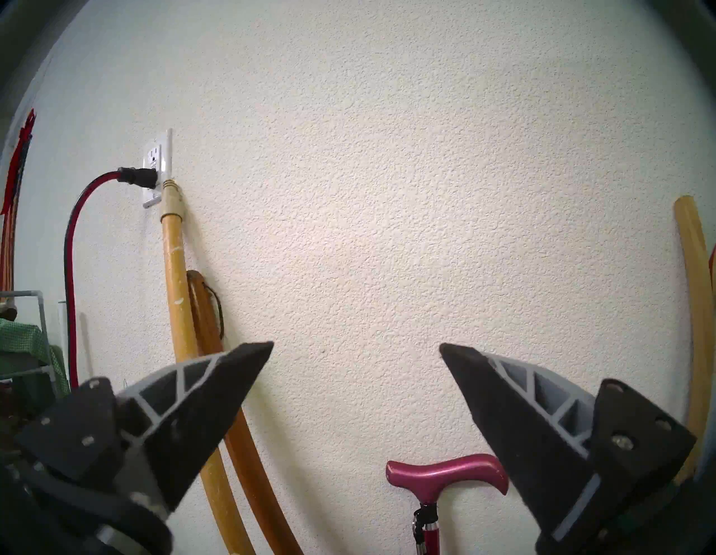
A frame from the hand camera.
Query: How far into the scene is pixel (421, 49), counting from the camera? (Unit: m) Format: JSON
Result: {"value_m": 0.26}
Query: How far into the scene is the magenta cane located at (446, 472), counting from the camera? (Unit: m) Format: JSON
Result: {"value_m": 0.24}
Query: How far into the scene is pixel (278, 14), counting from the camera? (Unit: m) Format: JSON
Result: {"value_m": 0.32}
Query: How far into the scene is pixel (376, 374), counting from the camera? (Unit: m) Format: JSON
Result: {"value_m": 0.28}
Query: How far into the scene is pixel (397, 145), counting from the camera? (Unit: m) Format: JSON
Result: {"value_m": 0.27}
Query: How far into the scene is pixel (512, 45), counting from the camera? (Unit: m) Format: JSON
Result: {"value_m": 0.24}
